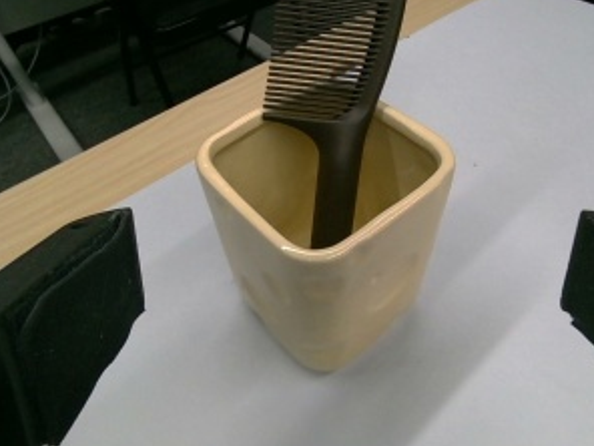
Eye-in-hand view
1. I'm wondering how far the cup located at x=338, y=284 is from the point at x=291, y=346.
Approx. 2.9 inches.
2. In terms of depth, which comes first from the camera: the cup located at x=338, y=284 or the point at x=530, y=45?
The cup located at x=338, y=284.
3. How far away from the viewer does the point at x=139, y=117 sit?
Approx. 53.8 inches.
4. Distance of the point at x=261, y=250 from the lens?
Approx. 6.3 inches.
